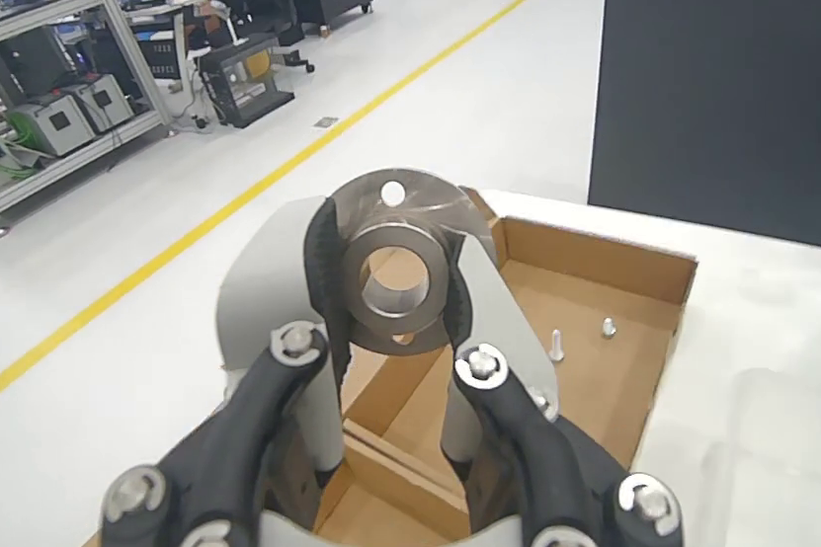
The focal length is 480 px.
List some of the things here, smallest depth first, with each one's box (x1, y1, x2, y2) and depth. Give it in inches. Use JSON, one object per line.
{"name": "silver screw", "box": [634, 487, 671, 521], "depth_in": 2.8}
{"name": "silver screw", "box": [282, 326, 313, 358], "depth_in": 3.3}
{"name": "silver screw", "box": [466, 351, 500, 381], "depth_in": 3.4}

